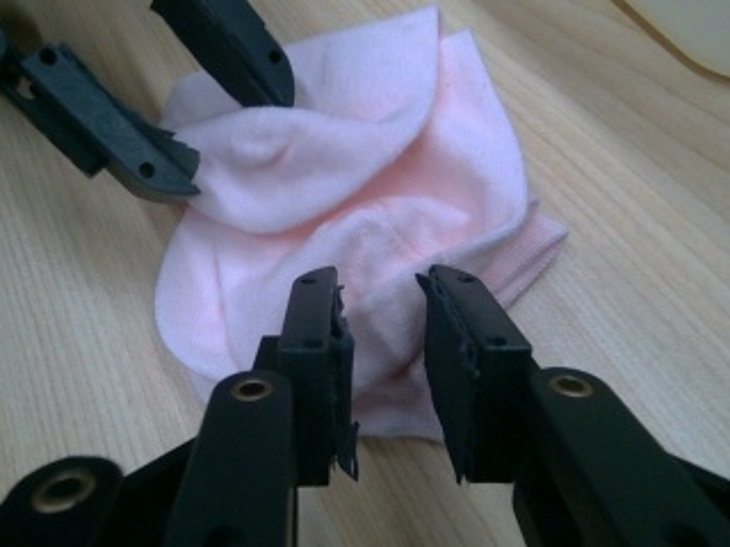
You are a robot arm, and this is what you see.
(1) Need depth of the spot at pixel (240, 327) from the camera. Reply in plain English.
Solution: Roughly 10.4 centimeters from the viewpoint.
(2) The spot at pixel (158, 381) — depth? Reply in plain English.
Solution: 12.3 centimeters from the camera.
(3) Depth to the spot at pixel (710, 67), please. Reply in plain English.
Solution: The spot at pixel (710, 67) sits about 15.7 centimeters away.
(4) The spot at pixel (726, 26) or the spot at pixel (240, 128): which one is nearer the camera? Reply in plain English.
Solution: The spot at pixel (240, 128) is closest.
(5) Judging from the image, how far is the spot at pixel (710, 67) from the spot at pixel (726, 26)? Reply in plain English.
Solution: About 1.3 centimeters.
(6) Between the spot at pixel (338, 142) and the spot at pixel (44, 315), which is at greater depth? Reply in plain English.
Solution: The spot at pixel (44, 315) is further.
